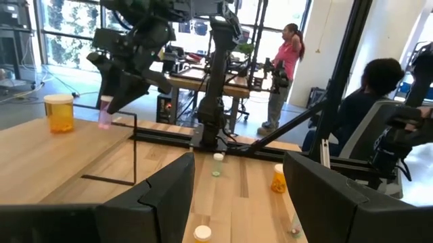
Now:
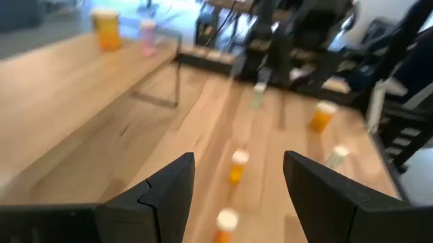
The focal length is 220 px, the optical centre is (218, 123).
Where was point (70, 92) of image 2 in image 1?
[7, 181]
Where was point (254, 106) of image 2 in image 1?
[215, 175]
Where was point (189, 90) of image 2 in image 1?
[148, 167]
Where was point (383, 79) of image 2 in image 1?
[327, 137]
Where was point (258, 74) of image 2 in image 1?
[216, 144]
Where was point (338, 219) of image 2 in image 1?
on the gripper
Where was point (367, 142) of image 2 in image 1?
hidden
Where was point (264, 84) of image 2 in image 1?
[222, 152]
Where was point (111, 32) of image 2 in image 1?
[64, 116]
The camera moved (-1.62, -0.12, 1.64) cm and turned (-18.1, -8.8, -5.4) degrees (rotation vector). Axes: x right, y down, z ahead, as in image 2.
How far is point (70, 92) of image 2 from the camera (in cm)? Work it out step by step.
In image 1: (7, 181)
Lens distortion: small
Without the rotation = (7, 181) rotated by (18.1, 8.8, 5.4) degrees = (66, 92)
Parallax in x = 66 - 70 = -4 px, too small to triangulate
Depth by eye ≈ 29.3 cm
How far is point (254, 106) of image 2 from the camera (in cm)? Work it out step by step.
In image 1: (215, 175)
Lens distortion: small
Without the rotation = (215, 175) rotated by (18.1, 8.8, 5.4) degrees = (247, 106)
Parallax in x = 247 - 254 = -7 px, too small to triangulate
Depth by eye ≈ 62.0 cm
